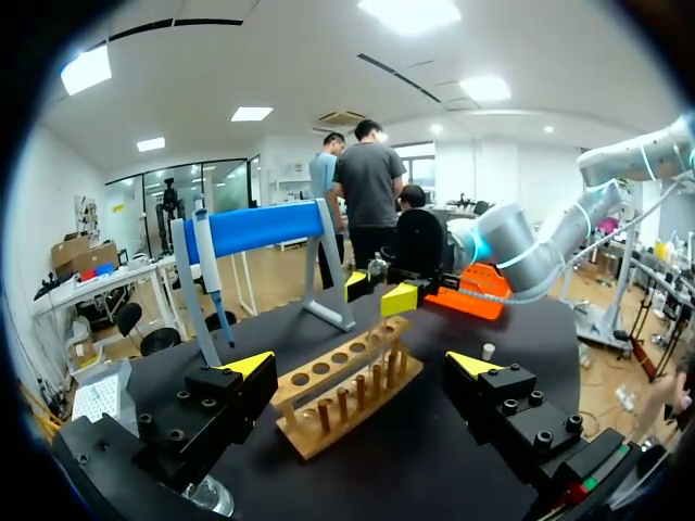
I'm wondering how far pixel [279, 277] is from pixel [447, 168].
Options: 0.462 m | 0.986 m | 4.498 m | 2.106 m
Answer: 4.498 m
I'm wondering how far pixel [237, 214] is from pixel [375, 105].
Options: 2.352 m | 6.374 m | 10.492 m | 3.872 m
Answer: 3.872 m
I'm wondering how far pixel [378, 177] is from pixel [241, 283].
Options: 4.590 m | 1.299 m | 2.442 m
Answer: 2.442 m
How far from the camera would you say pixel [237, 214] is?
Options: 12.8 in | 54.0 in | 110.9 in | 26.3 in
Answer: 12.8 in
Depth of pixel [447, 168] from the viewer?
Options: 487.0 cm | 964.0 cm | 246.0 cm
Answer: 487.0 cm
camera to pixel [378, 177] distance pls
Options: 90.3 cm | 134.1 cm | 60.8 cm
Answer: 134.1 cm
